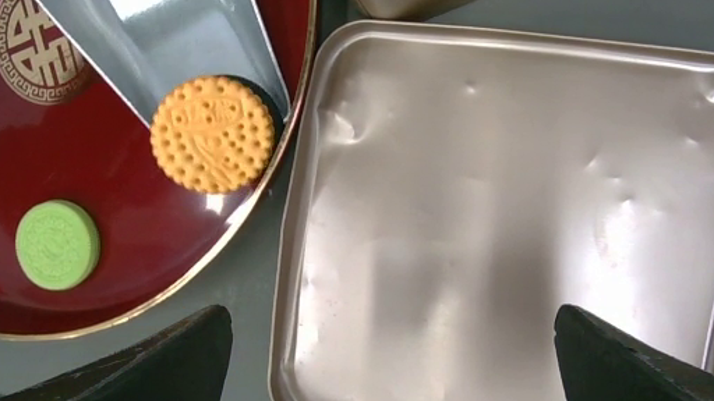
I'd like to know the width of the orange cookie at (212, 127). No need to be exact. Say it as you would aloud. Five centimetres
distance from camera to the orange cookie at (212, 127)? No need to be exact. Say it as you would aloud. Twenty-three centimetres
